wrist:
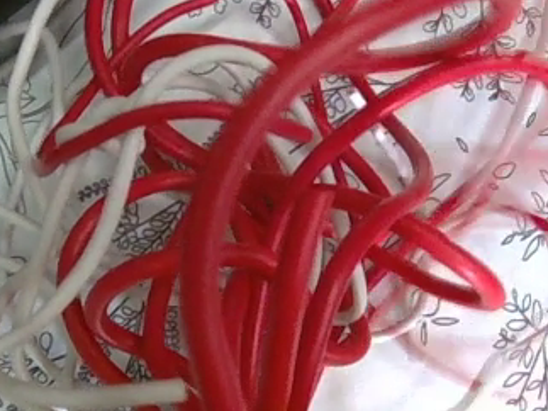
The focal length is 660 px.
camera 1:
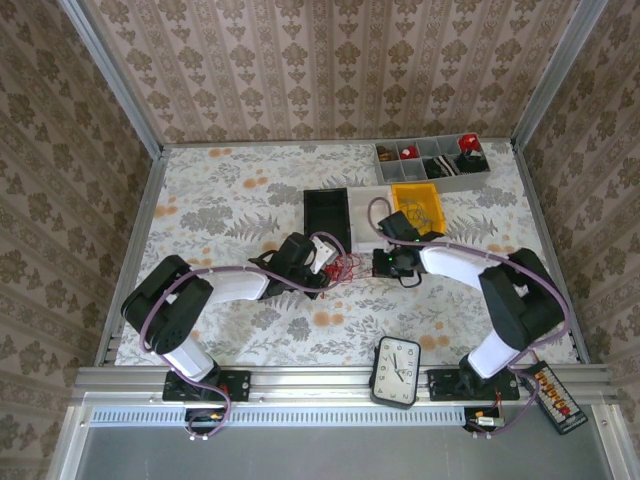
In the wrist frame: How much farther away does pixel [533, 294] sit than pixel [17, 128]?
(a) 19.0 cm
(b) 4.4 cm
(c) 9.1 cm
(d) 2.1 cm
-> (d) 2.1 cm
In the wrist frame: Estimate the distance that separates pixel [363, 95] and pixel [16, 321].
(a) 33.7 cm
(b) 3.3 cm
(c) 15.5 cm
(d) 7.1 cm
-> (d) 7.1 cm
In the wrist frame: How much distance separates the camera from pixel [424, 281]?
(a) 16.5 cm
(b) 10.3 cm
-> (b) 10.3 cm
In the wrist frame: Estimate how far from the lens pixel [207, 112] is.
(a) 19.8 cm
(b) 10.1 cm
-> (b) 10.1 cm
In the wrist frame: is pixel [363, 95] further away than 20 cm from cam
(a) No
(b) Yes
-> (a) No
